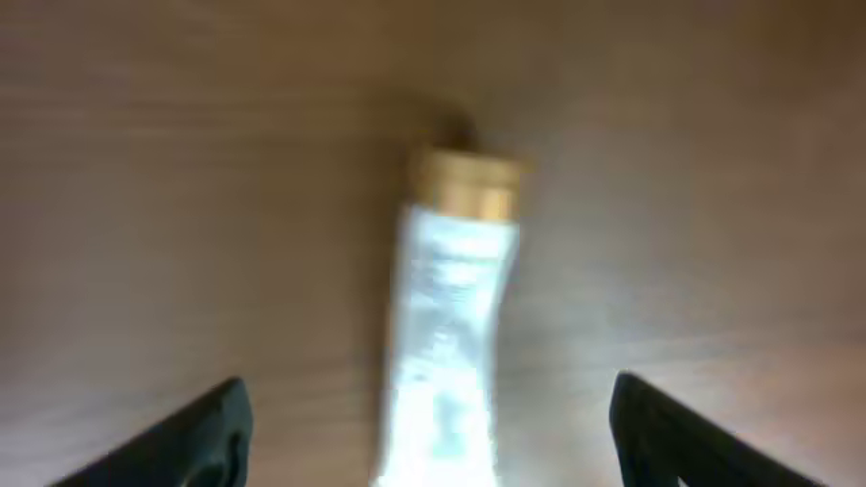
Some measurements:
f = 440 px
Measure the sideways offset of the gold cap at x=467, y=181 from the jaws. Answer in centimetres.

right 1.4 centimetres

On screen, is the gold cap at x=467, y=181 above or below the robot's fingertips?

above

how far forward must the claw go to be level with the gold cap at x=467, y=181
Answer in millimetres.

roughly 99 millimetres

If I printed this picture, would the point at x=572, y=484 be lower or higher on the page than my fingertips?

lower

